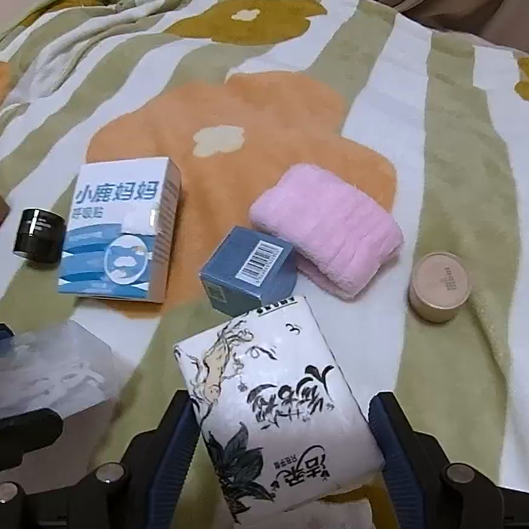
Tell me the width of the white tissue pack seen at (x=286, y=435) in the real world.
4 cm
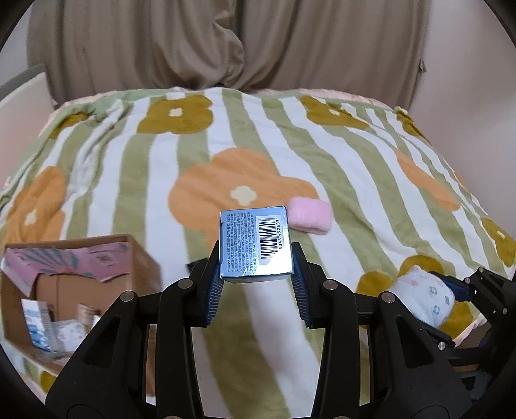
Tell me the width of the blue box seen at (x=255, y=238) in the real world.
4 cm
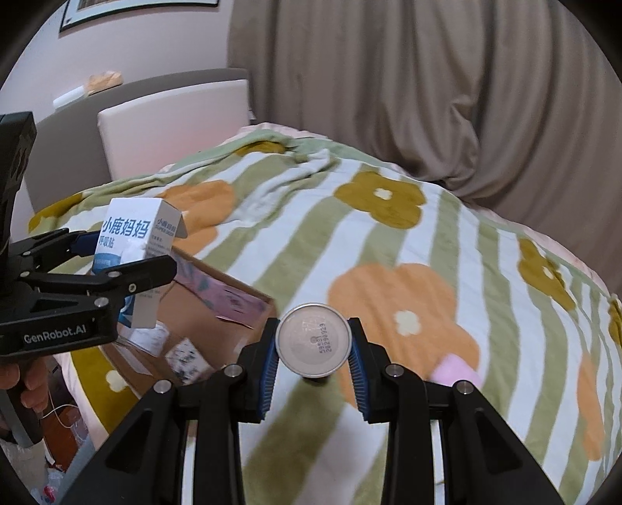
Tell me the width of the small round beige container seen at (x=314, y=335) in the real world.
3 cm
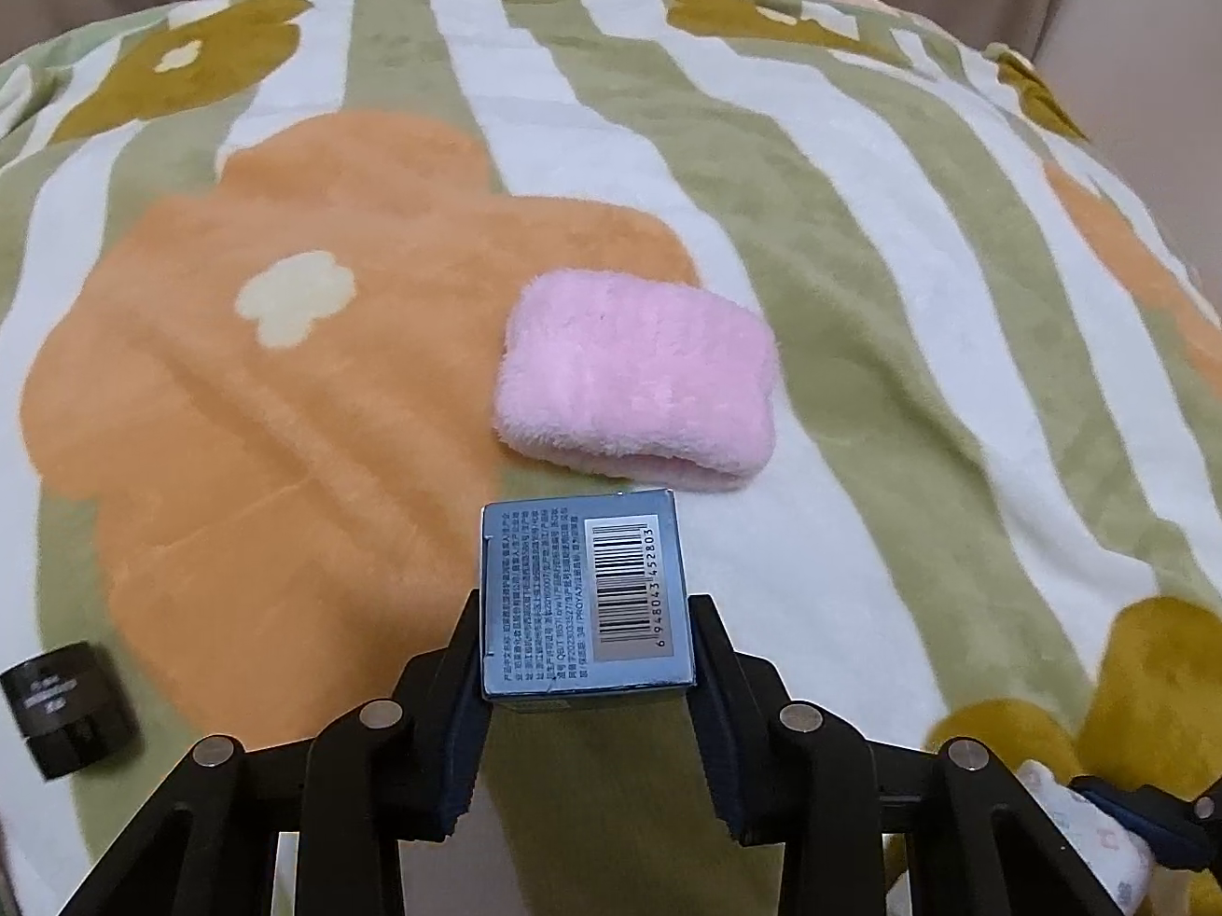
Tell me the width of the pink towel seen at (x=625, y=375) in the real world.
8 cm
